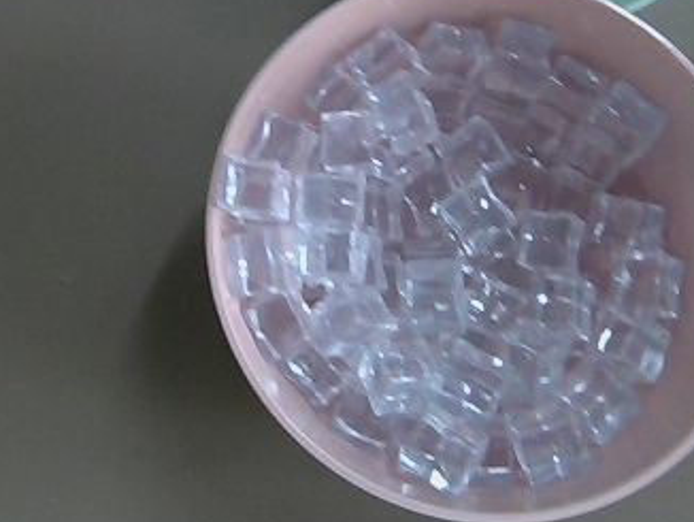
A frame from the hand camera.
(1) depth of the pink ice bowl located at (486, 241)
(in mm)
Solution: Depth: 402mm.
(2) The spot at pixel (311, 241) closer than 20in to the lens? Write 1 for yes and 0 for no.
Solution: 1
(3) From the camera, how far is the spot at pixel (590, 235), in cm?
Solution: Roughly 40.7cm.
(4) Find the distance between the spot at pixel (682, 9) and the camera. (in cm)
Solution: 47.1cm.
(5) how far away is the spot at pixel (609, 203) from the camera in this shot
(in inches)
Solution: I'd say 16.1in.
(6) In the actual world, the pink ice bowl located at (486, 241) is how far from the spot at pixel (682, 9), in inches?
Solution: My estimate is 6.5in.
